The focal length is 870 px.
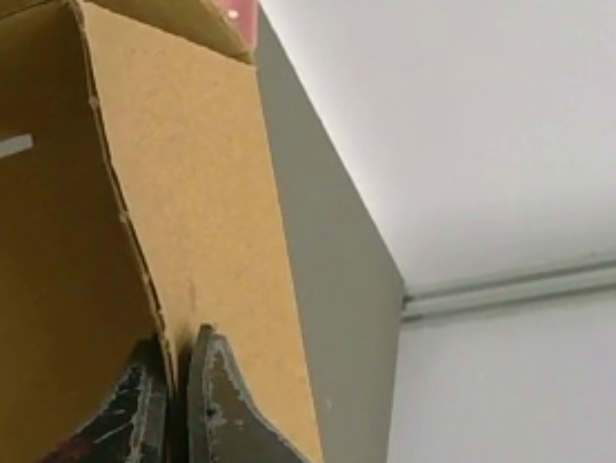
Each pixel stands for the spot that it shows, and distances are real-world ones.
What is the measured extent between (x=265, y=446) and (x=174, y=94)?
72 mm

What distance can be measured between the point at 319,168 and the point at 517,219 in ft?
0.704

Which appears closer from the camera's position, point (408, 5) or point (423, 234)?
point (408, 5)

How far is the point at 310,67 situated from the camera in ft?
2.393

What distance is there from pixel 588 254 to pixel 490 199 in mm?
111

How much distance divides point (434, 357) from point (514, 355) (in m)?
0.075

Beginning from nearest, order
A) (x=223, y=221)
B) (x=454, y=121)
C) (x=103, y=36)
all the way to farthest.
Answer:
(x=103, y=36) < (x=223, y=221) < (x=454, y=121)

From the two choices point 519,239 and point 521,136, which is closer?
point 521,136

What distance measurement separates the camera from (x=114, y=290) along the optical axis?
0.183m

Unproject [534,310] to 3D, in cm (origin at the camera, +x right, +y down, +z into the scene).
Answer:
(21.0, 7.4, 84.8)

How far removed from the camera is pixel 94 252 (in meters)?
0.185

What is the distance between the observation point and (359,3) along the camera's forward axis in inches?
27.08

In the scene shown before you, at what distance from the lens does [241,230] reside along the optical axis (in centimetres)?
15.9

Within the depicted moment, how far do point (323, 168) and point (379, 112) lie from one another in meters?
0.078

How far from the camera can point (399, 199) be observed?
2.692 ft

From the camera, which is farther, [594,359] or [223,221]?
[594,359]

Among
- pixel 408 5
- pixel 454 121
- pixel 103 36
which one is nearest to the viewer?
pixel 103 36

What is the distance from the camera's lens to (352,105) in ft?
2.472

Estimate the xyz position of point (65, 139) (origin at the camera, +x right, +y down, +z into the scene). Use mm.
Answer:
(-54, -21, 190)

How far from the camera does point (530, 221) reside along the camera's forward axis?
82.0 centimetres

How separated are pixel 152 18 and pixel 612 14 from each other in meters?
0.584

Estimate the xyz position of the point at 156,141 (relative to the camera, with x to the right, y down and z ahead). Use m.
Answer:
(-0.024, -0.014, 0.139)

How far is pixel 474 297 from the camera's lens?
2.856ft
